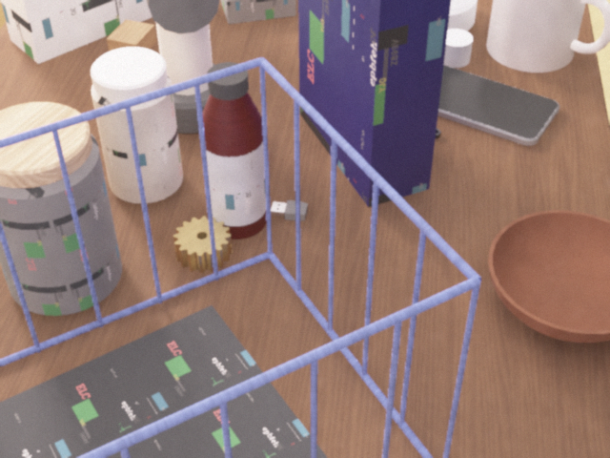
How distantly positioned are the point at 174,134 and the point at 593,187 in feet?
1.191

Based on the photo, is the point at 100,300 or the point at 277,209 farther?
the point at 277,209

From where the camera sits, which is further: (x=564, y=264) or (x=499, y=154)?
(x=499, y=154)

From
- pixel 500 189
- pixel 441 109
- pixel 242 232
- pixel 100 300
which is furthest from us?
pixel 441 109

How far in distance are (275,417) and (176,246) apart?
0.624 ft

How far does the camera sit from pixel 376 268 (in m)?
0.732

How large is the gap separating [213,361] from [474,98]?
0.404m

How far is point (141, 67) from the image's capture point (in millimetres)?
723

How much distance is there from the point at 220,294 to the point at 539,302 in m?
0.244

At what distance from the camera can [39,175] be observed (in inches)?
23.76

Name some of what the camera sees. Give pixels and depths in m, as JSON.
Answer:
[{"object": "phone", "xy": [495, 107], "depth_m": 0.875}, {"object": "bowl", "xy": [556, 273], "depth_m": 0.722}]

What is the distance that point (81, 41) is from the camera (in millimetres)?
966

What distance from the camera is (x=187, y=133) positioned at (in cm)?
85.4

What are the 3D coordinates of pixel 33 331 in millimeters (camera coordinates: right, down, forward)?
(-193, 73, 656)

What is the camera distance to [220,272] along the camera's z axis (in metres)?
0.721

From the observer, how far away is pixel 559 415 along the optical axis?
2.065 ft

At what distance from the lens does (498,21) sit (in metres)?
0.923

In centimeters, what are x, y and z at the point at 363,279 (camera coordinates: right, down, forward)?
(4.6, 3.9, 72.4)
